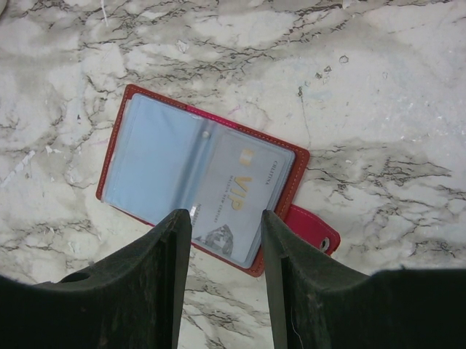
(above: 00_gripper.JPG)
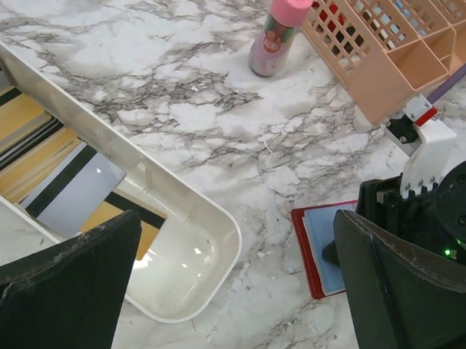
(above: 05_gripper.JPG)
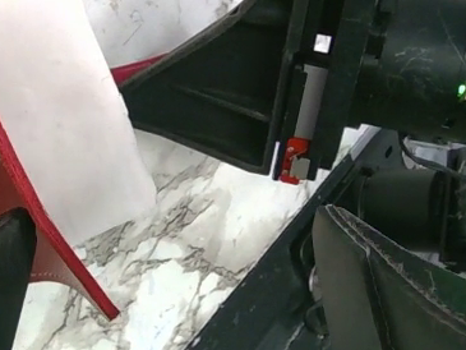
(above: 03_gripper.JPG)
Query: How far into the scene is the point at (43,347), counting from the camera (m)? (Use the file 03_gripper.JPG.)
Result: ~0.231 metres
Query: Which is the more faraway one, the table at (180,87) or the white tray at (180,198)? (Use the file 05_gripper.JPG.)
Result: the table
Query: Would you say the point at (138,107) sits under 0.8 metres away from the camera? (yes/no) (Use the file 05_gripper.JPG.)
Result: yes
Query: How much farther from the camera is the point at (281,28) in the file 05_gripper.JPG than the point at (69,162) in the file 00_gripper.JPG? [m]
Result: 0.096 metres
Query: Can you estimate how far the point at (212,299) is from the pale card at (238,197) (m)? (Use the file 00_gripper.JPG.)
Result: ~0.091 metres
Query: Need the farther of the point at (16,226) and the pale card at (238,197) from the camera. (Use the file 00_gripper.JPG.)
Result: the point at (16,226)
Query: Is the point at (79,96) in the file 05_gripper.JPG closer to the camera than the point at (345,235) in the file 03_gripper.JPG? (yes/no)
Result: no
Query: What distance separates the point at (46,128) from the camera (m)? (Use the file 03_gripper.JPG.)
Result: ~0.195 metres
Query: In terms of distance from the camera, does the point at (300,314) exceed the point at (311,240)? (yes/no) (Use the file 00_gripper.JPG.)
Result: no
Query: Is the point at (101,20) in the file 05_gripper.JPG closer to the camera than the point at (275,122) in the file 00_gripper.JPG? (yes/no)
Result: no
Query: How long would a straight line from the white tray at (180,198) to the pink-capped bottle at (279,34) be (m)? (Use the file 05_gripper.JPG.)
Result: ~0.227 metres
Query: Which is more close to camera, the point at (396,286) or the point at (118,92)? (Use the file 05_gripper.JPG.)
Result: the point at (396,286)
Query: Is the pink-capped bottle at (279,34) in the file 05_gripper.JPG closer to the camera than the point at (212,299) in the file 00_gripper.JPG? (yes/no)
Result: no
